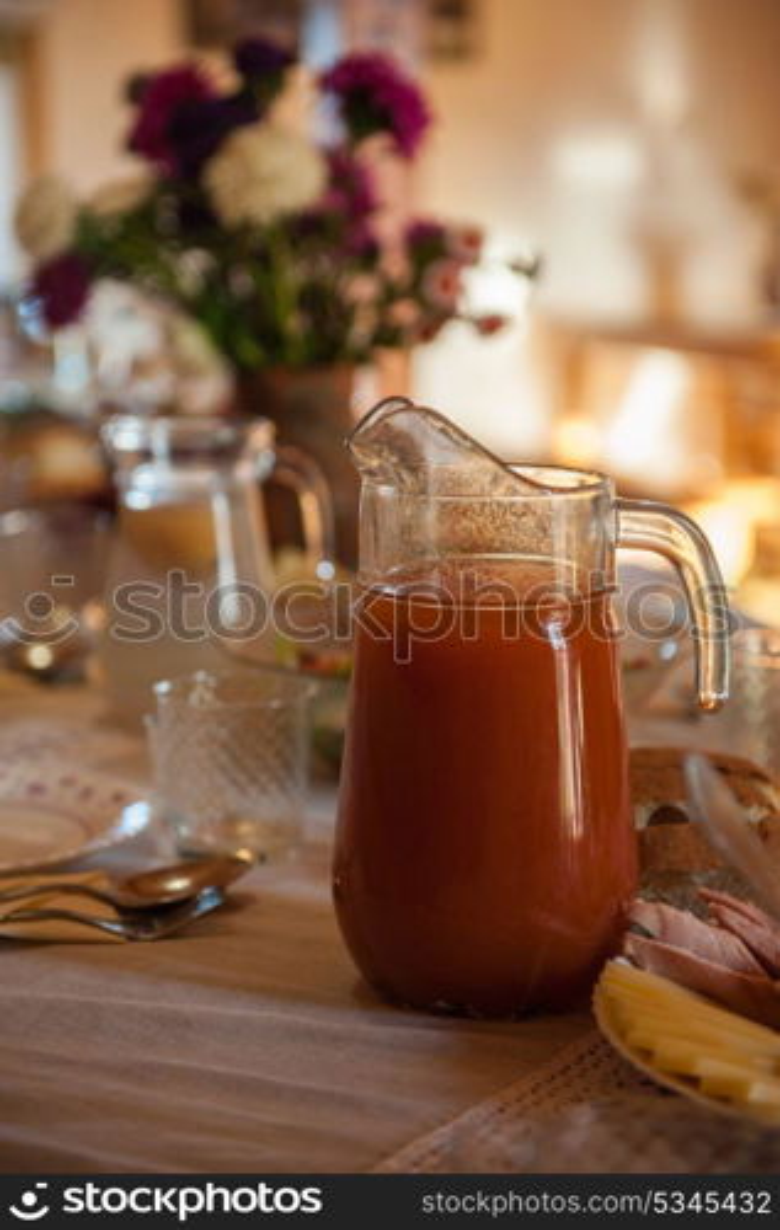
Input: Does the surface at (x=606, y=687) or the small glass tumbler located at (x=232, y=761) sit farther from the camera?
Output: small glass tumbler located at (x=232, y=761)
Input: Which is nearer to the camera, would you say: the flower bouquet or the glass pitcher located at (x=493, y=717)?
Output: glass pitcher
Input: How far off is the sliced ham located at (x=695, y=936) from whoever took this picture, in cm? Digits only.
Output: 106.3
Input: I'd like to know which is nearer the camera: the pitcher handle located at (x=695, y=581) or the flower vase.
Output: pitcher handle
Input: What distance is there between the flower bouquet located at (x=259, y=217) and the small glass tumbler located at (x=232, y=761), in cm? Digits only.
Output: 62.6
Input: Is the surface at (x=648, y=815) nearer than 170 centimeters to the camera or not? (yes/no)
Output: yes
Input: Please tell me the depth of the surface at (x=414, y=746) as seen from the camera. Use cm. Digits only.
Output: 106.2
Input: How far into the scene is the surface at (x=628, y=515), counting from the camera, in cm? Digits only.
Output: 108.4
